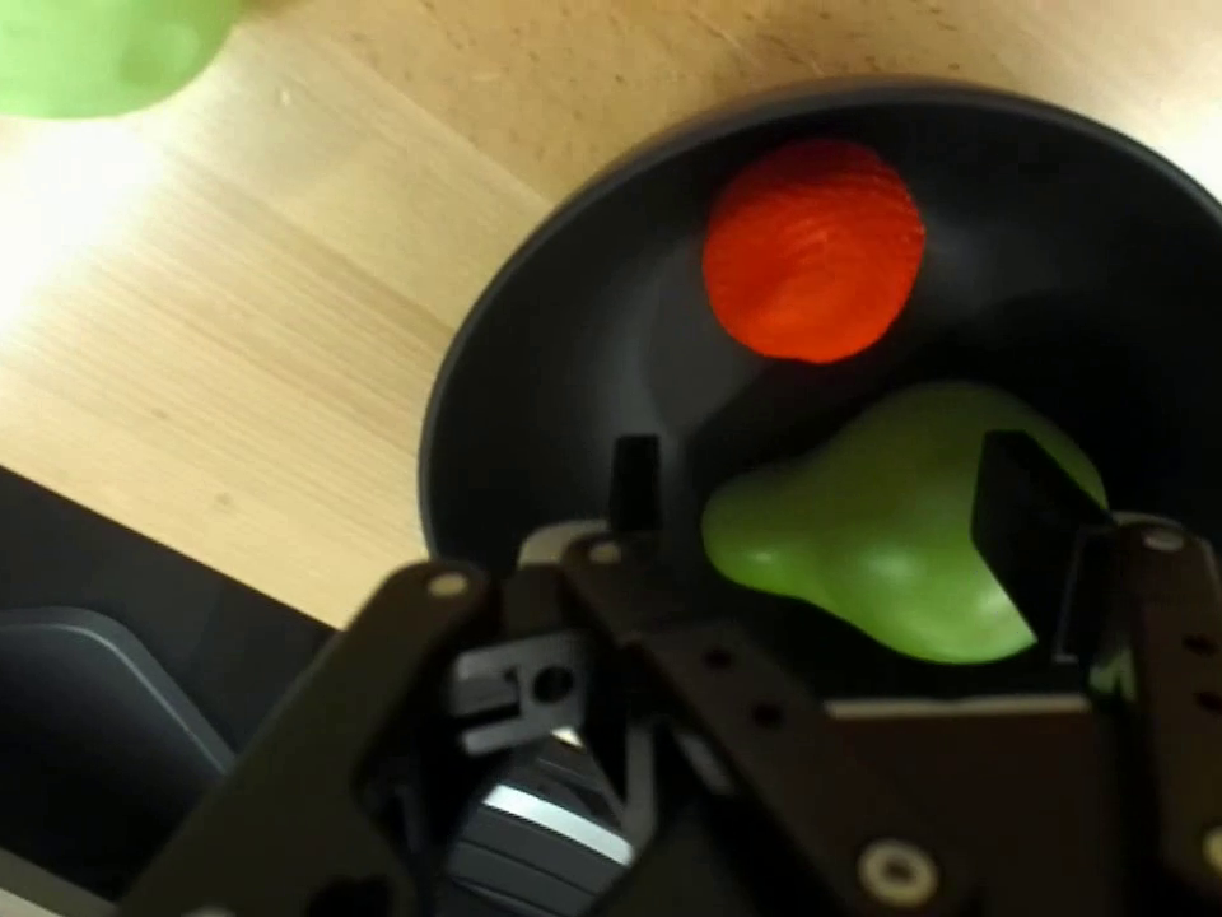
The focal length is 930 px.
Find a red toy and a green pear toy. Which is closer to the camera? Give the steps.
Red toy: pixel (815, 251), depth: about 16.5 cm
Green pear toy: pixel (898, 522), depth: about 19.8 cm
Compare the depths: 16.5 < 19.8
Closer to the camera: red toy
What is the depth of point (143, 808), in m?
1.173
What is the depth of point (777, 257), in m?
0.167
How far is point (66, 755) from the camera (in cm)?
110.9
